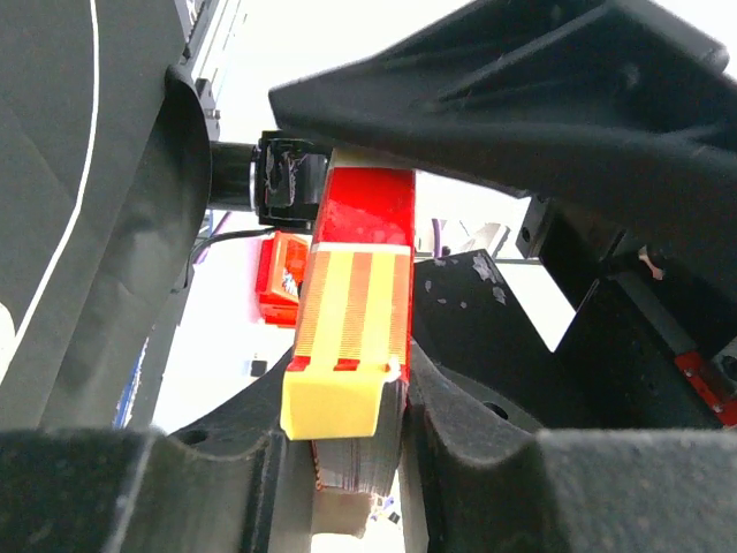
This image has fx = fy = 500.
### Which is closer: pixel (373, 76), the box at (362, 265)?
The box at (362, 265)

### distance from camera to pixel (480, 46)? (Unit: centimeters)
~12.7cm

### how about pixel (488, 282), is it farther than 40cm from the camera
Nope

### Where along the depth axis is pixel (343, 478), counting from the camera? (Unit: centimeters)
~10.6cm

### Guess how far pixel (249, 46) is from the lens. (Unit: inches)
~26.1in

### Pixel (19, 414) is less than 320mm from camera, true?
Yep

